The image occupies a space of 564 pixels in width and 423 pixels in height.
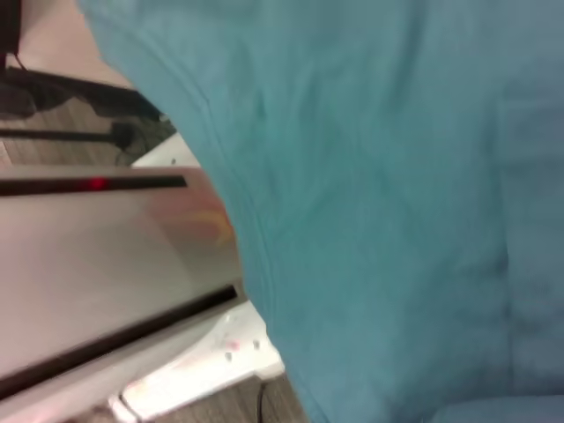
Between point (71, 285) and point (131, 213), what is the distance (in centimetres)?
8.8

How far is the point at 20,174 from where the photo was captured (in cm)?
39.0

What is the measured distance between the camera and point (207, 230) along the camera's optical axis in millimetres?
516

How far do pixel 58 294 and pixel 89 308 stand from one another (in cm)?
2.5

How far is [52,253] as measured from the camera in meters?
0.376

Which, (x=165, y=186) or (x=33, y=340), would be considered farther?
(x=165, y=186)

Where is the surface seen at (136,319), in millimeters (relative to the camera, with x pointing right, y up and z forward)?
(-118, -83, 418)

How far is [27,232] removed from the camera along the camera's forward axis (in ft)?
1.203

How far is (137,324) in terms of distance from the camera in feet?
1.380

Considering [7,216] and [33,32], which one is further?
[33,32]

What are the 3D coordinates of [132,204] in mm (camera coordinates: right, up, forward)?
(-131, 7, 453)

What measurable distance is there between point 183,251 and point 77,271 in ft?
0.361

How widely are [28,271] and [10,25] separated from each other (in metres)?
0.257

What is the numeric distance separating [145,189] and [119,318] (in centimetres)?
12.5

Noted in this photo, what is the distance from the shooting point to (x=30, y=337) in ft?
1.119

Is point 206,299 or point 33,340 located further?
point 206,299

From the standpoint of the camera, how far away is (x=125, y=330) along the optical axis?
1.313 ft

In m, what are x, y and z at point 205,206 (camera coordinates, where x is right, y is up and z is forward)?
(-0.081, 0.006, 0.527)

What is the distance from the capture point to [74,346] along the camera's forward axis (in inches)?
14.46

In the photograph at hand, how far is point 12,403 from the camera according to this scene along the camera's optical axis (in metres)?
0.321

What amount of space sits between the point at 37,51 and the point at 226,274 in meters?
0.282
